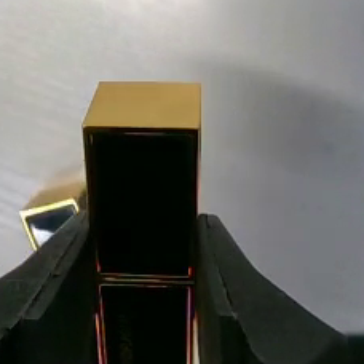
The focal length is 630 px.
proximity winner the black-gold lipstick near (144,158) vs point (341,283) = the black-gold lipstick near (144,158)
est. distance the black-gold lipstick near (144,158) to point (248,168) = 11 cm
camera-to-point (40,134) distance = 23 cm
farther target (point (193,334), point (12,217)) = point (12,217)
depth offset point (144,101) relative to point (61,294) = 4 cm
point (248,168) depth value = 23 cm
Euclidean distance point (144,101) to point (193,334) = 5 cm
